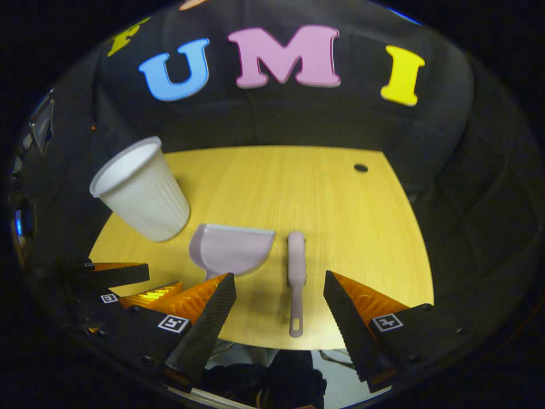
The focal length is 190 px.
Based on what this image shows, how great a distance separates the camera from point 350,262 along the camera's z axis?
0.363m

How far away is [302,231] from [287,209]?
8.8 centimetres

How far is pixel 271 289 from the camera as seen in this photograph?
0.342 metres

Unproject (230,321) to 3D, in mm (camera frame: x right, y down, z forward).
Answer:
(-85, 265, 302)

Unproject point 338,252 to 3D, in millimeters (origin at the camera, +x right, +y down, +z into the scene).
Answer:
(147, 118, 386)

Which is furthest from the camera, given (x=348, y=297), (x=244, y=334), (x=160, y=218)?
(x=160, y=218)

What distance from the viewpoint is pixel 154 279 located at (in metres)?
0.365

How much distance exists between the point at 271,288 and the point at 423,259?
0.386 m

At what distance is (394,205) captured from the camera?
0.471 meters

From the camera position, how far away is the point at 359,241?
400 millimetres

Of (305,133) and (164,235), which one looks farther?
(305,133)

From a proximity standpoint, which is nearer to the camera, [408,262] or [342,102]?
[408,262]

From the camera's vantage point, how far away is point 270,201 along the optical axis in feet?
1.723

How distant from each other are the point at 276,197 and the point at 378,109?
0.539m

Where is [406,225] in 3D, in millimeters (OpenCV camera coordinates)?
(366, 55, 414)

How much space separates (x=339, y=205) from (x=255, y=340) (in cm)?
42.7

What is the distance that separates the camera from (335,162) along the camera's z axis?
25.57 inches

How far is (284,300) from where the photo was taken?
0.324m

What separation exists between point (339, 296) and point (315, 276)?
0.259m

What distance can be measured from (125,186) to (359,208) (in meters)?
0.563

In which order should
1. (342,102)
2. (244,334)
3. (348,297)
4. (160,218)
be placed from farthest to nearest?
(342,102)
(160,218)
(244,334)
(348,297)

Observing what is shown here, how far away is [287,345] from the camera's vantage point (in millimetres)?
252

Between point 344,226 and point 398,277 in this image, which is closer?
point 398,277
